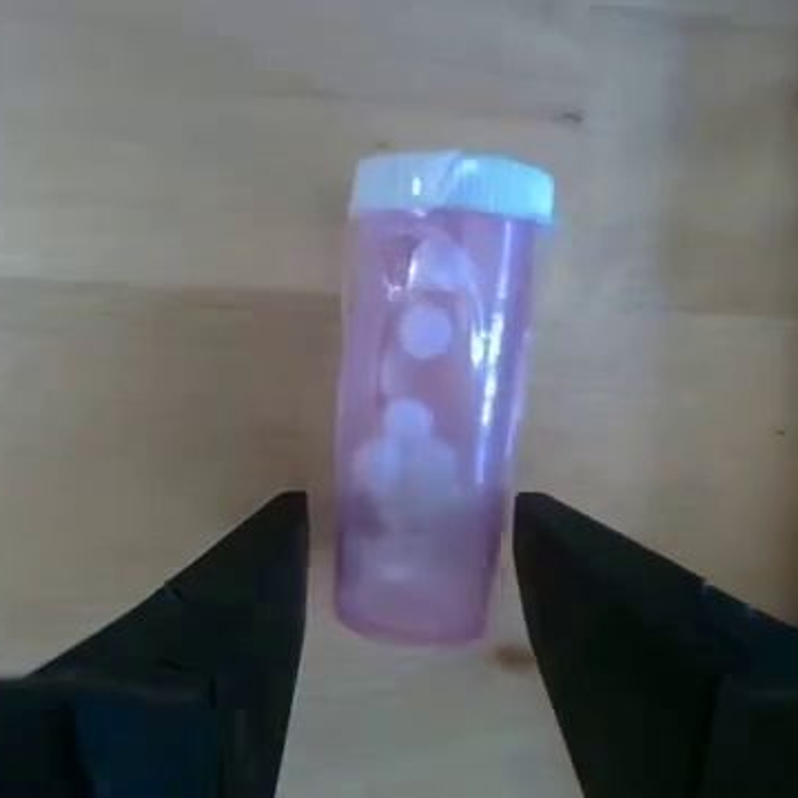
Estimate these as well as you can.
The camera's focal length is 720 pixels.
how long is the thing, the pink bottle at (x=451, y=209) ~2.5in.
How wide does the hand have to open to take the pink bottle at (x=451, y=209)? ~1.0in.
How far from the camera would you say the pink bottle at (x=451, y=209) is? ~3.5in.
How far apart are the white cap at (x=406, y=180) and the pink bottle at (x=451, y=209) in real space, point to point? ~0.3in.
